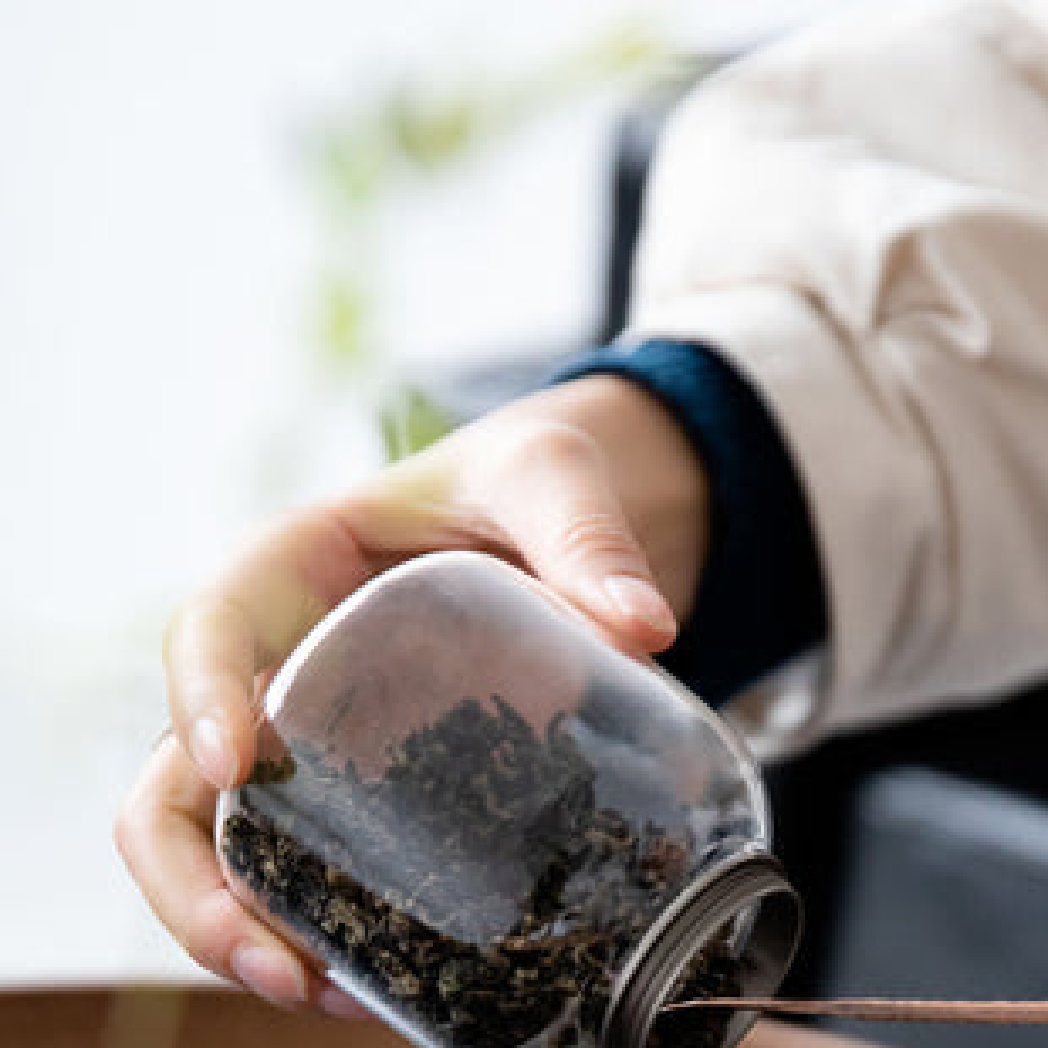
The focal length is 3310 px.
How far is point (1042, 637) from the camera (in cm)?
85.4
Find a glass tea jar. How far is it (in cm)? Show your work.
Position in the image: (508, 836)
Edge pixels: (285, 667), (752, 1019)
Apparent size = sqrt((752 - 285)^2 + (1019 - 667)^2) = 585 px
Real size ≈ 9.4 cm
Distance = focal length * real size / apparent size = 3310 * 9.4 / 585 = 53.2 cm
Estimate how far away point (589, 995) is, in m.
0.53
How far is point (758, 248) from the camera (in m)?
0.80
